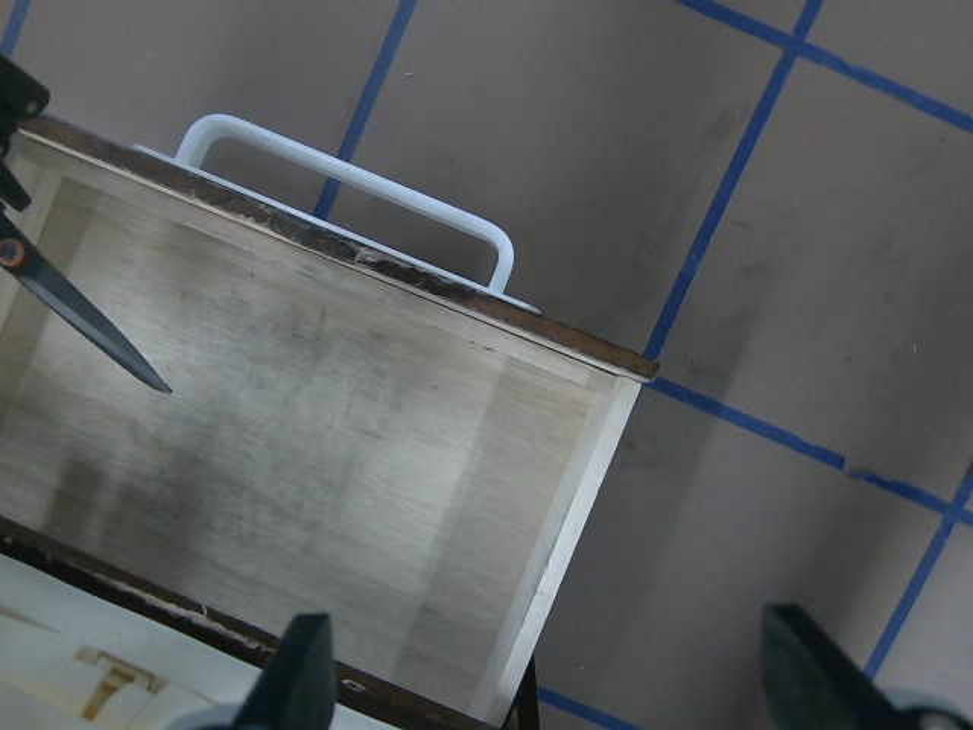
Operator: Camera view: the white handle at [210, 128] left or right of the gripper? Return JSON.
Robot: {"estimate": "left"}
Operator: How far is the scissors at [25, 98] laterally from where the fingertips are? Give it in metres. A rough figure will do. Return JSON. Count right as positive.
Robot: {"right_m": -0.18}
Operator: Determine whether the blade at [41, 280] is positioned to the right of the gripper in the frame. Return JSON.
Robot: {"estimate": false}
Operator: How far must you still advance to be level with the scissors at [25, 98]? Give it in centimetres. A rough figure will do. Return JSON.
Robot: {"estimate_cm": 10}
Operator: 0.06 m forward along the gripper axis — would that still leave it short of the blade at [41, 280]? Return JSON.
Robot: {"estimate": true}
